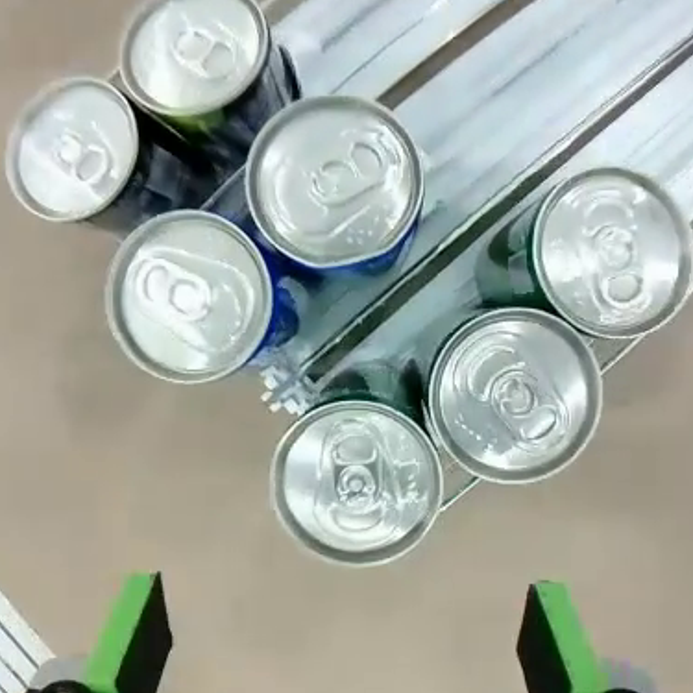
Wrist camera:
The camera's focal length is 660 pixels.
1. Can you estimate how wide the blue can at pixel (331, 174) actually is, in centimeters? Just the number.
5.2
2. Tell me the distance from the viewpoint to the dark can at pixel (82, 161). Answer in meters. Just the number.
0.205
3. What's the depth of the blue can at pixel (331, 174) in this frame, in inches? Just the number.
7.2
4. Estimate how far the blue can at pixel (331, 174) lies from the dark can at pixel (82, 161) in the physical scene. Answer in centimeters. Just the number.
8.9
